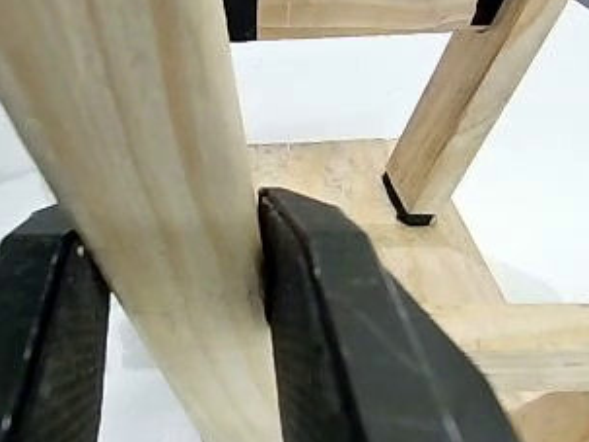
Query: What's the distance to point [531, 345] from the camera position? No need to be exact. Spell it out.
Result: five inches
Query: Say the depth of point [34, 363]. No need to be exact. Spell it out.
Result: two inches
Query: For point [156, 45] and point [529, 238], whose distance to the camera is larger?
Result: point [529, 238]
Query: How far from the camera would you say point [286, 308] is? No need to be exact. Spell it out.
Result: three inches
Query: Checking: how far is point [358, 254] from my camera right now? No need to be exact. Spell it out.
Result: three inches
